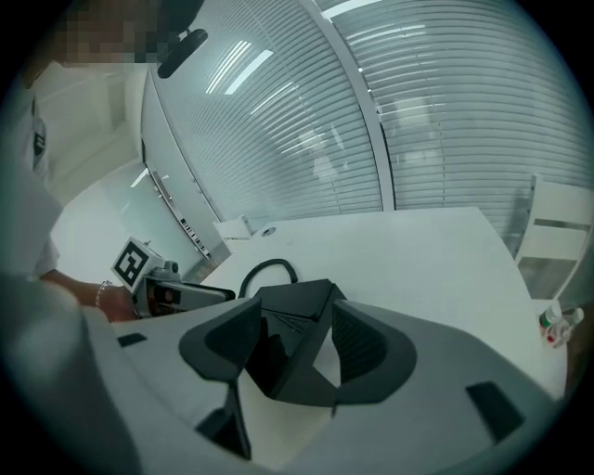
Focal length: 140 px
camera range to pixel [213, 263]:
2.773 m.
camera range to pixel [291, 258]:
0.373 m.
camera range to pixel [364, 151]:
0.342 m.
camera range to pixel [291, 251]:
0.400 m.
